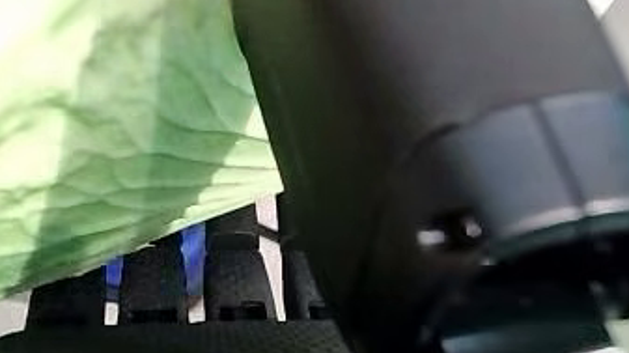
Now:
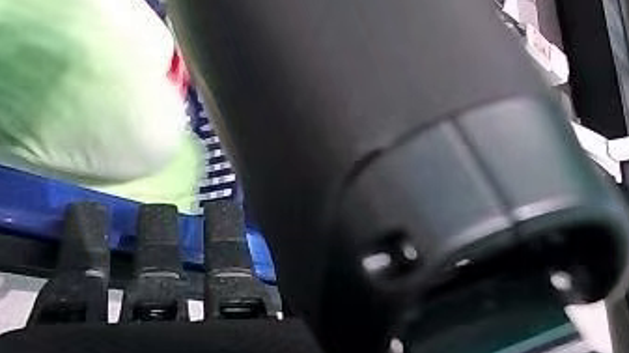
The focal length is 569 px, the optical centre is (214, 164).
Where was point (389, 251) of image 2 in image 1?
on the gripper
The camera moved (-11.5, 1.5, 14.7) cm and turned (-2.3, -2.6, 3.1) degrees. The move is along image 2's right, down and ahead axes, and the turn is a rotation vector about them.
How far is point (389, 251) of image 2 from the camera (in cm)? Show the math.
In image 1: it moves with the camera, so can't triangulate
Estimated depth ≈ 5.2 cm
